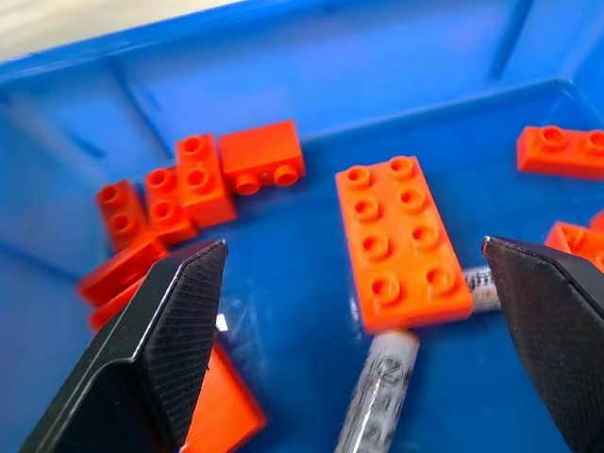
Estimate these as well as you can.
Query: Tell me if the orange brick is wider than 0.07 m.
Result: No.
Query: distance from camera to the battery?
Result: I'd estimate 0.111 m.
